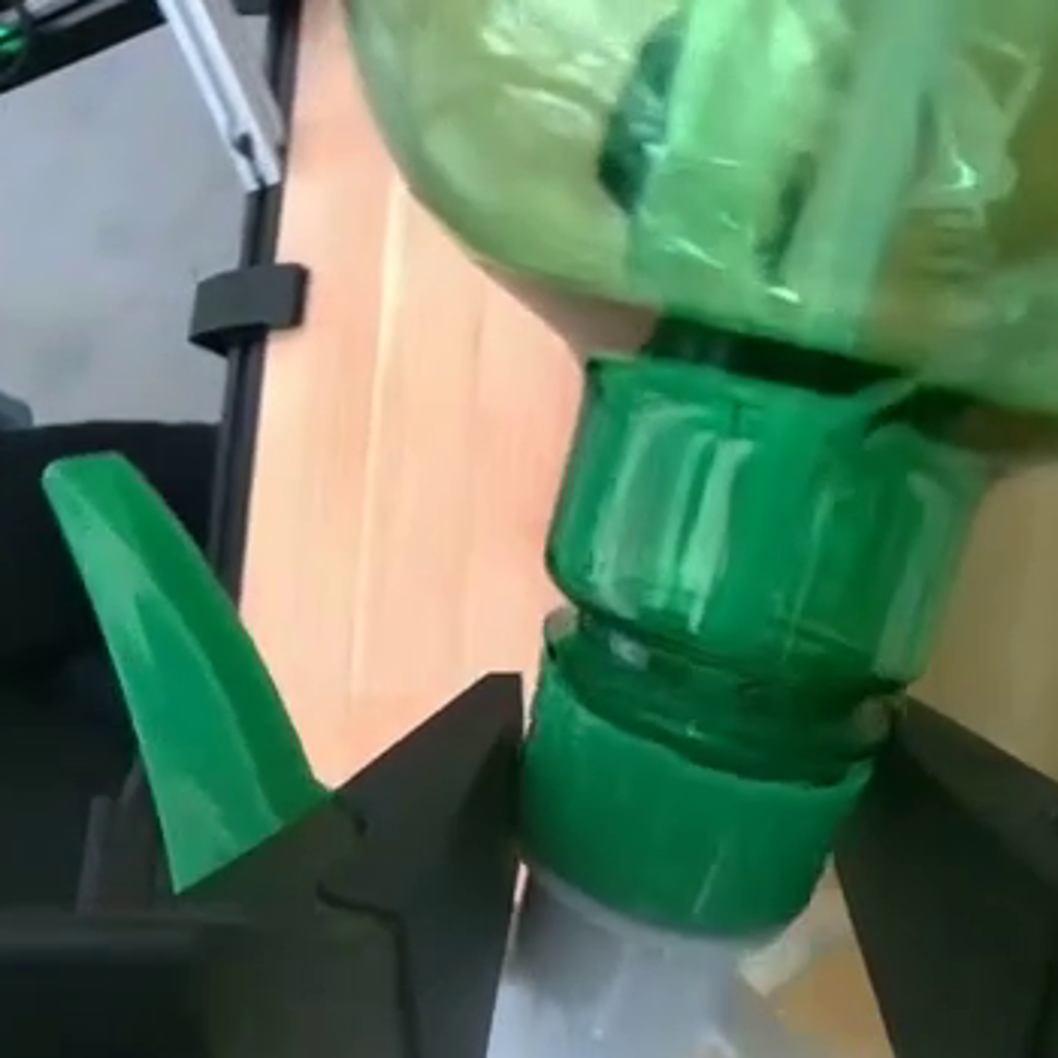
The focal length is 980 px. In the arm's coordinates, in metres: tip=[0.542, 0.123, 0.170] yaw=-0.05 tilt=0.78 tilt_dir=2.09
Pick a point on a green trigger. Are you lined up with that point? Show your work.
Green trigger: at (170, 675)
Where the gripper would land if lowered straight down: (679, 710)
Gap right in the image ≈ -0.037 m
Gap up in the image ≈ 0.001 m
Image right, in the arm's axes = (cos(yaw), sin(yaw)) = (cos(-0.05), sin(-0.05)) = (0.999, -0.050)
Image up, in the arm's axes = (-sin(yaw), cos(yaw)) = (0.050, 0.999)
Move = gap right × image right + gap up × image up = -0.037 × (0.999, -0.050) + 0.001 × (0.050, 0.999) = (-0.037, 0.003) m
Goal = tip + move = (0.542, 0.123) + (-0.037, 0.003) = (0.505, 0.126) m
Distance to move = √((-0.037)² + 0.003²) = 0.037 m
Lined up (within 0.02 m)? 0.037 ≥ 0.02, so no
